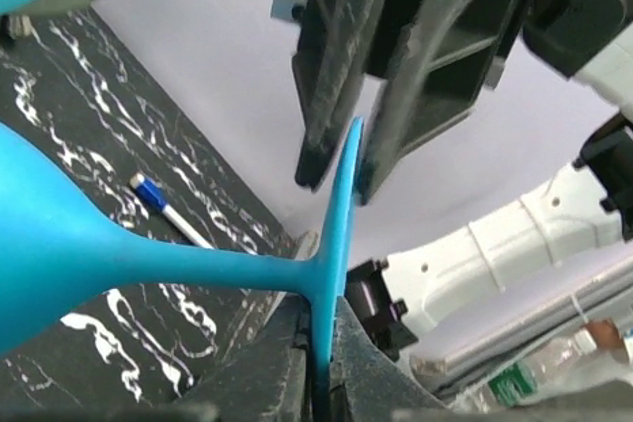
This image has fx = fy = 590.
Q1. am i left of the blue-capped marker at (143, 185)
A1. No.

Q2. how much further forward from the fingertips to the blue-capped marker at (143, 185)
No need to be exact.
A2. About 31 centimetres.

